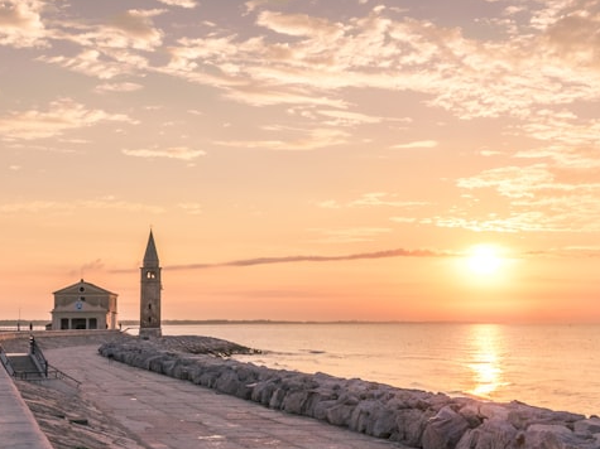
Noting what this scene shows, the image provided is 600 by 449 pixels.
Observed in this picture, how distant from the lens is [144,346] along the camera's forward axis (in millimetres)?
58264

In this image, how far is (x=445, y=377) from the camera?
63.8m

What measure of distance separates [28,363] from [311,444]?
2376 centimetres

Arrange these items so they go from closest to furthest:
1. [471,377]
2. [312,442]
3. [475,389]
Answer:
[312,442], [475,389], [471,377]

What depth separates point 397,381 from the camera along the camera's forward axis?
59.8 m

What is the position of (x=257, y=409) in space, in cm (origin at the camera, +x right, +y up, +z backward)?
(-89, -397, -1897)

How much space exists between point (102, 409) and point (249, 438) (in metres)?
6.06

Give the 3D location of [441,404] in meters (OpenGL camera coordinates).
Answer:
(2.37, -3.02, -14.58)

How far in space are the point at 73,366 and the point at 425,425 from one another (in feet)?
93.0

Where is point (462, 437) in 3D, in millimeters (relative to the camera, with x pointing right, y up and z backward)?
(2262, -2962, -12057)

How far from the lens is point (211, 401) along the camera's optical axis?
20931 millimetres

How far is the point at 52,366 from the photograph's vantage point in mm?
36331

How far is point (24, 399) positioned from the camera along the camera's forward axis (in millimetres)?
15402

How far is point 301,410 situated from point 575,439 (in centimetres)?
841

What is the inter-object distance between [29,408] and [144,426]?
8.75 feet

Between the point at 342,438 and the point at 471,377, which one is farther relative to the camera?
the point at 471,377

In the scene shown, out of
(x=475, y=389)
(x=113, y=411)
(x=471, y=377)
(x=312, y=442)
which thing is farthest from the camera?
(x=471, y=377)

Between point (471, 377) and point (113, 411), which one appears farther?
point (471, 377)

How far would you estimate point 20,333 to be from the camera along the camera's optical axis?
76.1 meters

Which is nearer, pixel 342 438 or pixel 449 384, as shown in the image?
pixel 342 438

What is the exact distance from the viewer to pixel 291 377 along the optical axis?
849 inches

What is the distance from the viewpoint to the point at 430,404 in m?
14.6

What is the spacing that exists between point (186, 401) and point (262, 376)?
2.94 meters
